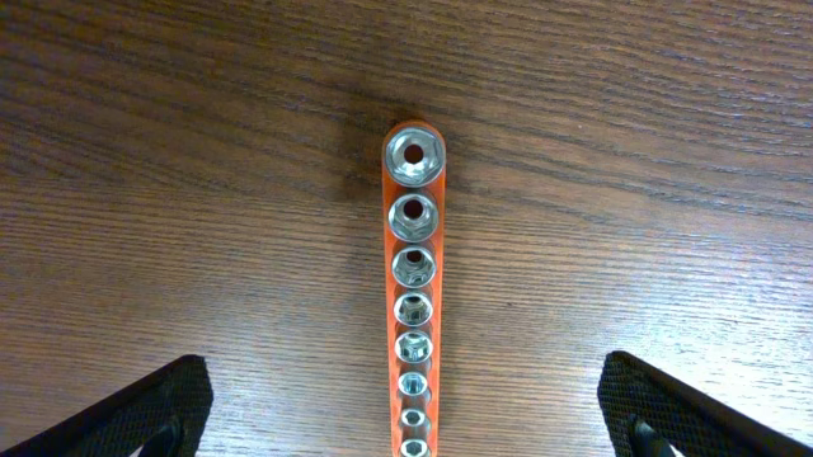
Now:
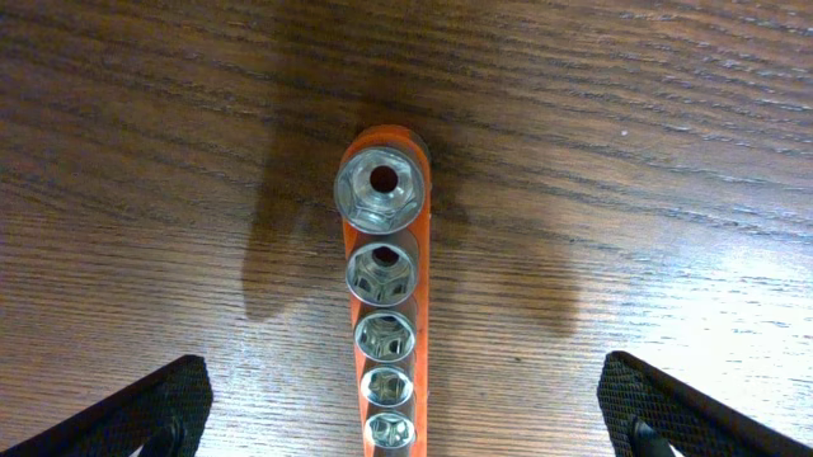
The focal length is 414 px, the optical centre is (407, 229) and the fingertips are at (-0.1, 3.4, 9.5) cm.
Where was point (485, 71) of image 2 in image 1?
[483, 83]
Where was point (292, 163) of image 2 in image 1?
[343, 147]
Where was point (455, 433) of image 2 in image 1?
[460, 372]
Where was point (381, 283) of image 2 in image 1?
[410, 229]
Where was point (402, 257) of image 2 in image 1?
[426, 206]
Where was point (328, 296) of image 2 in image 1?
[363, 252]
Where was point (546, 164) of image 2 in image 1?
[526, 149]
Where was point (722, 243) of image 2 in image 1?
[655, 208]
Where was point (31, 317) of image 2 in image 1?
[124, 273]
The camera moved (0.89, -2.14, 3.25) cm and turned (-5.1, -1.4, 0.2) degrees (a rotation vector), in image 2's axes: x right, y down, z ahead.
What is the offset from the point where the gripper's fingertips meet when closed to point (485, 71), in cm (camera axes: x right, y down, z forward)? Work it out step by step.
Match in image 1: (483, 83)
Lens distortion: small
Corrected for the turn = (483, 83) rotated by (5.1, 1.4, -0.2) degrees = (496, 39)
Disparity in y = 39 − 71 = -32 px
Pixels from centre = 39 − 229 = -190 px
Depth = (focal length × move down − pixels from centre × move ahead) / disparity = (414 × (-2.14) − (-190) × 3.25) / (-32) = (-885.96 − (-617.5)) / (-32) = -268.46 / (-32) = 8.4 cm
Right of the camera = (x − centre x) × depth / focal length = (485 − 407) × 8.4 / 414 = 1.6 cm
Down from the camera = (y − centre y) × depth / focal length = (71 − 229) × 8.4 / 414 = -3.2 cm
From the fingertips = (right, down, depth) − fingertips = (1.6, -3.2, 8.4) − (-0.1, 3.4, 9.5) = (1.7, -6.6, -1.1) cm
If I closed now, would that point be between the fingertips? no
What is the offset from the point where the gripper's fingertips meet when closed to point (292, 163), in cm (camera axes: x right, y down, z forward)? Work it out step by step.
Match in image 1: (343, 147)
Lens distortion: small
Corrected for the turn = (343, 147) rotated by (5.1, 1.4, -0.2) degrees = (352, 108)
Disparity in x = 352 − 292 = 60 px
Pixels from centre = 352 − 407 = -55 px
Depth = (focal length × move right − pixels from centre × move ahead) / disparity = (414 × 0.89 − (-55) × 3.25) / 60 = (368.46 − (-178.75)) / 60 = 547.21 / 60 = 9.1 cm
Right of the camera = (x − centre x) × depth / focal length = (292 − 407) × 9.1 / 414 = -2.5 cm
Down from the camera = (y − centre y) × depth / focal length = (163 − 229) × 9.1 / 414 = -1.5 cm
From the fingertips = (right, down, depth) − fingertips = (-2.5, -1.5, 9.1) − (-0.1, 3.4, 9.5) = (-2.4, -4.9, -0.4) cm
If I closed now, would that point be between the fingertips? no
